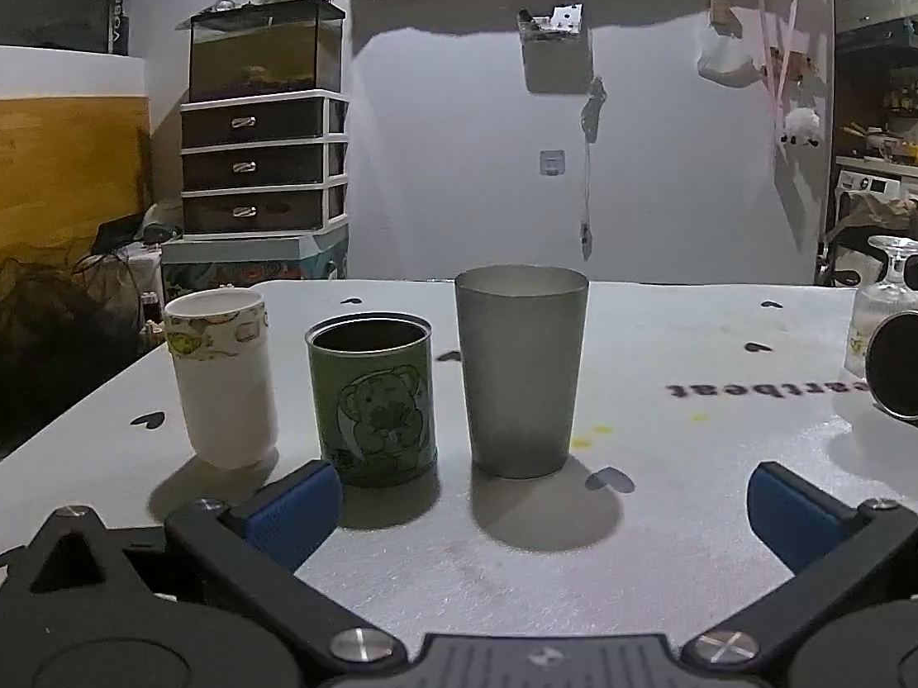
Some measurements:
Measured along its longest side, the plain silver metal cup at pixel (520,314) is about 12.7 cm.
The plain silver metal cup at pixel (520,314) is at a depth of 32.3 cm.
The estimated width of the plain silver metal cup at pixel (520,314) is 6.5 cm.
